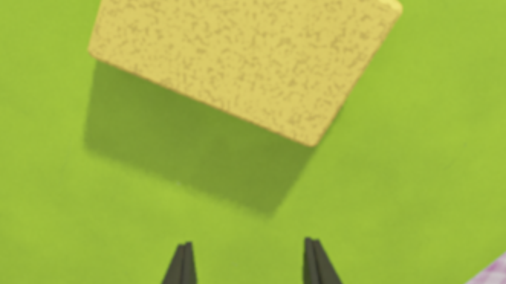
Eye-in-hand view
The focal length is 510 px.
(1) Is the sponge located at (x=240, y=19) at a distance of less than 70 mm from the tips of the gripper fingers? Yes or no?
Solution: no
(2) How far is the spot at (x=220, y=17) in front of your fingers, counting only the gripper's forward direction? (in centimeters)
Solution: 7.8
